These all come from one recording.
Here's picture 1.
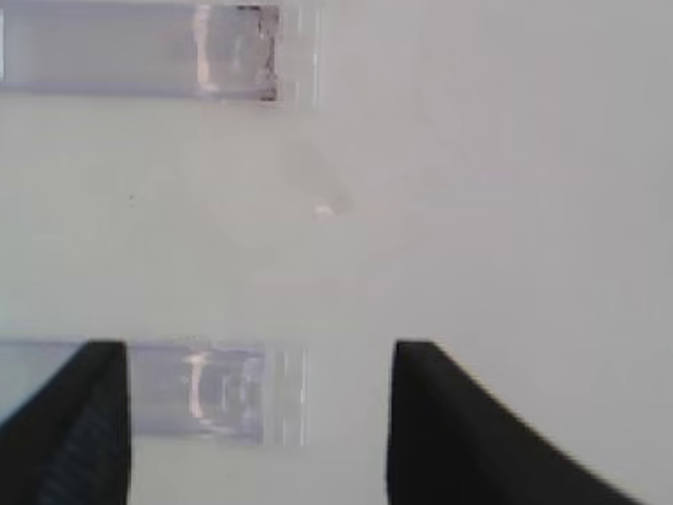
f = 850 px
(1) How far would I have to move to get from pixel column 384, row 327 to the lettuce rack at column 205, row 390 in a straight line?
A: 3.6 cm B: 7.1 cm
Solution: B: 7.1 cm
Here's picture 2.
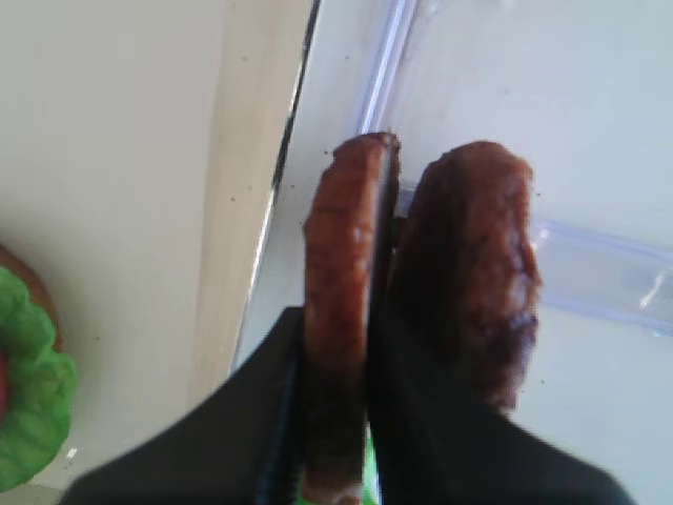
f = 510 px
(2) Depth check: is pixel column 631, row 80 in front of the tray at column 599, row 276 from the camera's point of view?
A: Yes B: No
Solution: A: Yes
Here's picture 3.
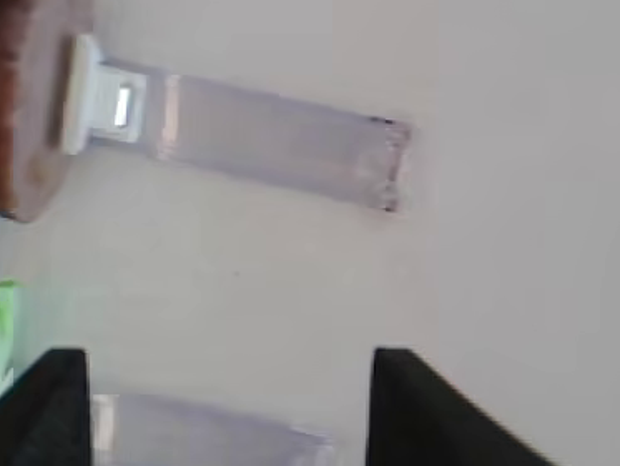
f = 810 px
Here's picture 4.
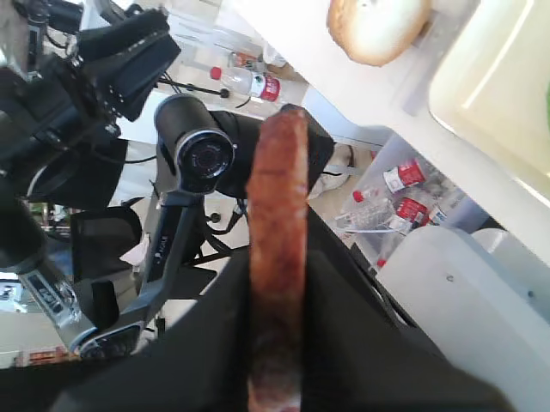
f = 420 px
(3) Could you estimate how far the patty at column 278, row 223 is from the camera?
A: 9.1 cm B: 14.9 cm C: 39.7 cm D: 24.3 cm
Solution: A: 9.1 cm
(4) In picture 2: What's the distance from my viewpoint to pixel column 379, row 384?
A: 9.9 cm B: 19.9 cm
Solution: A: 9.9 cm
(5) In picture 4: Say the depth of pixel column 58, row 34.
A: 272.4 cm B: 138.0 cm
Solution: B: 138.0 cm
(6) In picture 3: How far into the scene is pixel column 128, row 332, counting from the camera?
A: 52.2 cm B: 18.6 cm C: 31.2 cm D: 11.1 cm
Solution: C: 31.2 cm
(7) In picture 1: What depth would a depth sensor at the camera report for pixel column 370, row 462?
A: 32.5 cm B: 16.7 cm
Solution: A: 32.5 cm
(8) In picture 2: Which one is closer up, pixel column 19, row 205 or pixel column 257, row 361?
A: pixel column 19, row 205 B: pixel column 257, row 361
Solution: B: pixel column 257, row 361
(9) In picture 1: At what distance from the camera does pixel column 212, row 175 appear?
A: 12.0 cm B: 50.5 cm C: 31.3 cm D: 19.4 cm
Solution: C: 31.3 cm
